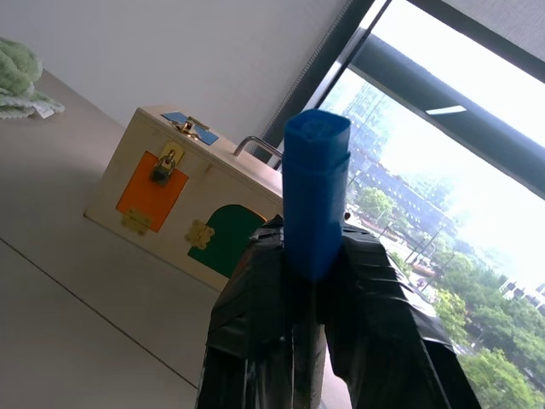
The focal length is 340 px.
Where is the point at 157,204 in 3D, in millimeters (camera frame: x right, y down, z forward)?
(-105, 0, 320)

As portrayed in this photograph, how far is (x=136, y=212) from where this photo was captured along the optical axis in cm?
32.2

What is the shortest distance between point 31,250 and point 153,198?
0.348 feet

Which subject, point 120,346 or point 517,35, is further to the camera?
point 517,35

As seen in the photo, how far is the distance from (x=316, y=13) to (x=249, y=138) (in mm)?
476

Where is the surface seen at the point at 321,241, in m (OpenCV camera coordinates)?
(0.010, 0.007, 0.066)

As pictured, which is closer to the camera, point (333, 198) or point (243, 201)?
point (333, 198)

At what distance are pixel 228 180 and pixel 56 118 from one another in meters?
0.352

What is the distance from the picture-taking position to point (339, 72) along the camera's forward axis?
2.478ft

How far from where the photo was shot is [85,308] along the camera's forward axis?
25.4 cm

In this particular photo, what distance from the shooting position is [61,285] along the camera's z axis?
0.260 meters

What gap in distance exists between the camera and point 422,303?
0.198 feet

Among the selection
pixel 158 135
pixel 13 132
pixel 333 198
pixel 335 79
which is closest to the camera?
pixel 333 198

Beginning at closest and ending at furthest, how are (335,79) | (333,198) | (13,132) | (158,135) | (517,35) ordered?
(333,198) → (158,135) → (13,132) → (517,35) → (335,79)

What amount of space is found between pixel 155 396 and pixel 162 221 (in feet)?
0.503

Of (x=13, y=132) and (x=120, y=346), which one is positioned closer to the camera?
(x=120, y=346)

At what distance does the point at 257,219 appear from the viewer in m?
0.329

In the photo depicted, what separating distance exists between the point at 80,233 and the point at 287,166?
1.061 feet

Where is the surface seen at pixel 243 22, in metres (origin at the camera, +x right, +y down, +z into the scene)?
(-0.049, -0.365, 0.672)

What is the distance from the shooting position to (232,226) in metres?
0.330

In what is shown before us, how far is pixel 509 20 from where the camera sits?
60.3cm

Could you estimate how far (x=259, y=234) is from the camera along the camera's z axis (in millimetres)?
80

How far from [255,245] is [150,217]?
273 mm
